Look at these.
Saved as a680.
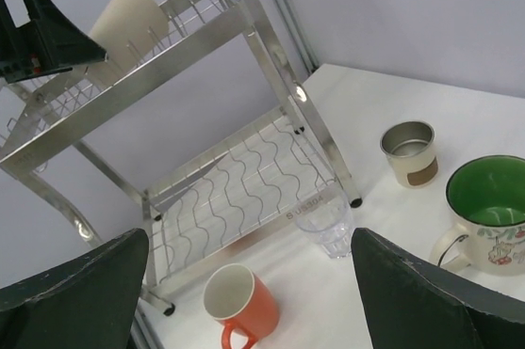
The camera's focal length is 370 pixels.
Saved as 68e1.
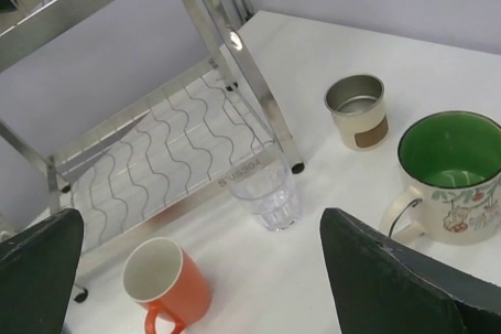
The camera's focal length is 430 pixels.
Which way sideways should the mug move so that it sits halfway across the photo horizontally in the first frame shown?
left
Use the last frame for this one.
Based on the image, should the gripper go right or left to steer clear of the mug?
left
